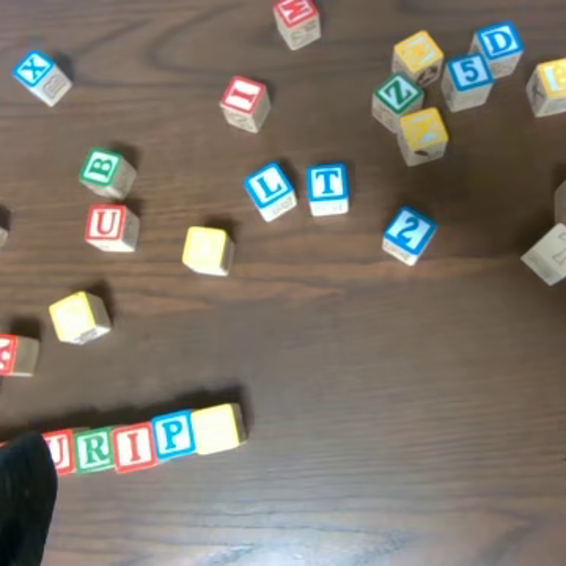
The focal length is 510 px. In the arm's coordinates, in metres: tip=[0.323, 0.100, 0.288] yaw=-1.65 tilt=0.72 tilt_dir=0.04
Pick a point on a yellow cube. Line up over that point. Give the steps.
Yellow cube: at (219, 433)
Spot straight below the gripper: (344, 440)
Error right in the picture ≈ -0.088 m
Error up in the picture ≈ 0.005 m
Picture right, in the arm's axes = (cos(yaw), sin(yaw)) = (cos(-1.65), sin(-1.65)) = (-0.079, -0.997)
Picture up, in the arm's axes = (-sin(yaw), cos(yaw)) = (0.997, -0.079)
Move = error right × picture right + error up × picture up = -0.088 × (-0.079, -0.997) + 0.005 × (0.997, -0.079) = (0.012, 0.087) m
New position = tip + move = (0.323, 0.100) + (0.012, 0.087) = (0.335, 0.187) m
Length of the move = √(0.012² + 0.087²) = 0.088 m
Lined up already (within 0.02 m)? 0.088 ≥ 0.02, so no
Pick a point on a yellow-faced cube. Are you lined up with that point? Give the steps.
Yellow-faced cube: at (208, 250)
Spot straight below the gripper: (344, 440)
Error right in the picture ≈ -0.100 m
Error up in the picture ≈ 0.139 m
Picture right, in the arm's axes = (cos(yaw), sin(yaw)) = (cos(-1.65), sin(-1.65)) = (-0.079, -0.997)
Picture up, in the arm's axes = (-sin(yaw), cos(yaw)) = (0.997, -0.079)
Move = error right × picture right + error up × picture up = -0.100 × (-0.079, -0.997) + 0.139 × (0.997, -0.079) = (0.146, 0.089) m
New position = tip + move = (0.323, 0.100) + (0.146, 0.089) = (0.469, 0.189) m
Length of the move = √(0.146² + 0.089²) = 0.171 m
Lined up (within 0.02 m)? 0.171 ≥ 0.02, so no
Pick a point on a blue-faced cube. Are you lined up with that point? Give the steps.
Blue-faced cube: at (411, 228)
Spot straight below the gripper: (344, 440)
Error right in the picture ≈ 0.053 m
Error up in the picture ≈ 0.151 m
Picture right, in the arm's axes = (cos(yaw), sin(yaw)) = (cos(-1.65), sin(-1.65)) = (-0.079, -0.997)
Picture up, in the arm's axes = (-sin(yaw), cos(yaw)) = (0.997, -0.079)
Move = error right × picture right + error up × picture up = 0.053 × (-0.079, -0.997) + 0.151 × (0.997, -0.079) = (0.146, -0.065) m
New position = tip + move = (0.323, 0.100) + (0.146, -0.065) = (0.469, 0.035) m
Length of the move = √(0.146² + (-0.065)²) = 0.160 m
Lined up (within 0.02 m)? 0.160 ≥ 0.02, so no
